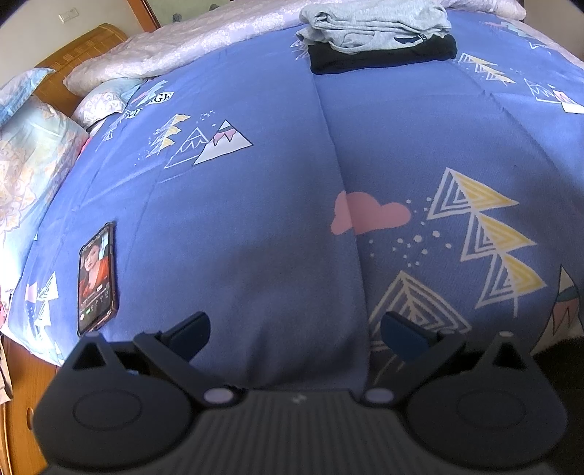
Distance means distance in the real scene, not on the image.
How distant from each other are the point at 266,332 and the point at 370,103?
0.305 m

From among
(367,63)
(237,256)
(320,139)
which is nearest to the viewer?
(237,256)

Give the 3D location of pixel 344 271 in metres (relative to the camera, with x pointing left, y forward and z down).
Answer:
(-0.033, 0.201, 0.014)

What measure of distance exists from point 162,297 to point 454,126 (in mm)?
365

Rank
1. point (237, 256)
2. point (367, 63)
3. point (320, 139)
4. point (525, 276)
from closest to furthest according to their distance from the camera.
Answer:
point (525, 276) < point (237, 256) < point (320, 139) < point (367, 63)

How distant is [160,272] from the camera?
0.845ft

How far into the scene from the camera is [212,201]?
0.288 metres

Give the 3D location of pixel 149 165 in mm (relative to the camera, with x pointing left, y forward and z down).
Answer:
(247, 384, -144)

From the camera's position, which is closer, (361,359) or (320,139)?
(361,359)

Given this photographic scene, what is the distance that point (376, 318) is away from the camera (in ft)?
0.575

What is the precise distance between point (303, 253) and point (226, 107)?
336 mm

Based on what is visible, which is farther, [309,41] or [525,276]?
[309,41]

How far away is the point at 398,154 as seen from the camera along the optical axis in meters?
0.249

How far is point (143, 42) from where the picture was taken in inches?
33.95

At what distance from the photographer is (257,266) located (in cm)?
22.8

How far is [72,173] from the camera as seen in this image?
0.528 m

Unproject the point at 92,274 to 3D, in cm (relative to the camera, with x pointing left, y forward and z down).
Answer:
(26.7, 27.7, 2.7)

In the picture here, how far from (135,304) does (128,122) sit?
573mm

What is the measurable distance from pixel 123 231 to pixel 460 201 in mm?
391

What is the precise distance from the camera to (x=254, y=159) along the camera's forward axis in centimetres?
30.5

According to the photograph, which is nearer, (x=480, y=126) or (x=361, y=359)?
(x=361, y=359)

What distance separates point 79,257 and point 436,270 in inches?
18.25

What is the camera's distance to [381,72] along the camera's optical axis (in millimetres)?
354
